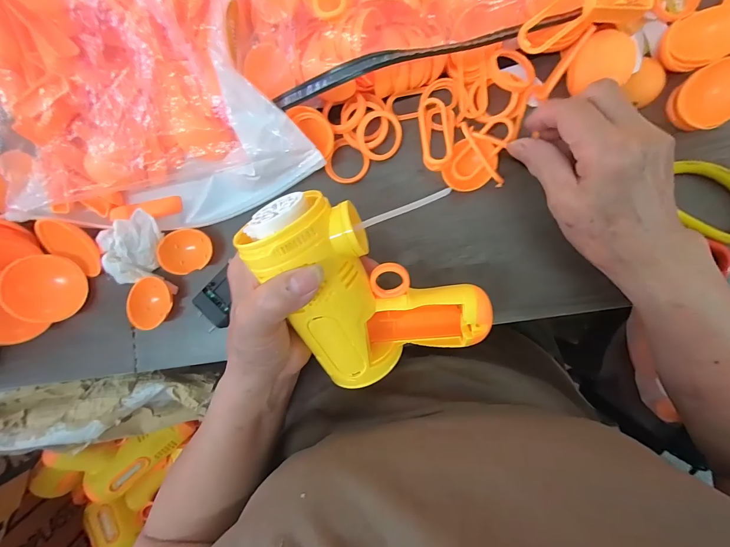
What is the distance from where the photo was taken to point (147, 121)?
0.229 m

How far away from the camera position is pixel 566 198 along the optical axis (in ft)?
0.676

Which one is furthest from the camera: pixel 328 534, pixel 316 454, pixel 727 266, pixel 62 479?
pixel 62 479

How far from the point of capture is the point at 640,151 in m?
0.179

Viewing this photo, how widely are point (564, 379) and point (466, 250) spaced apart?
176mm

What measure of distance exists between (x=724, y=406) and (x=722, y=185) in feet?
0.497

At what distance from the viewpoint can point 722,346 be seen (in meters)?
0.200

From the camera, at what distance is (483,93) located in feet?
0.832

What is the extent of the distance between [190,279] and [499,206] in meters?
0.261

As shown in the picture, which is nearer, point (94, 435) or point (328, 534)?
point (328, 534)

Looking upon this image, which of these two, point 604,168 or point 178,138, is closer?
point 604,168

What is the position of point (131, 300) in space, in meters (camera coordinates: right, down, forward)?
(-0.190, 0.022, 0.280)

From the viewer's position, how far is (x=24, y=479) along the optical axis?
457 millimetres

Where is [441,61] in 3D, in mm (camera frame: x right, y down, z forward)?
(56, -154, 251)

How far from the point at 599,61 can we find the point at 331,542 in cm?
32.5

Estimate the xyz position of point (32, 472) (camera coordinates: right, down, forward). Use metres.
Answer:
(-0.445, 0.266, 0.461)

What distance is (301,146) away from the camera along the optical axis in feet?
0.828

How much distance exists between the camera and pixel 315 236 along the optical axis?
0.181 m

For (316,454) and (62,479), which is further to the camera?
(62,479)

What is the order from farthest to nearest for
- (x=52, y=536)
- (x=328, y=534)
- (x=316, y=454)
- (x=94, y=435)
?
(x=52, y=536)
(x=94, y=435)
(x=316, y=454)
(x=328, y=534)

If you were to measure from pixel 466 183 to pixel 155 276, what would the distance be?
0.258m

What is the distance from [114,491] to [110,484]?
1.5cm

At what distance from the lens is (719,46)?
0.742 ft
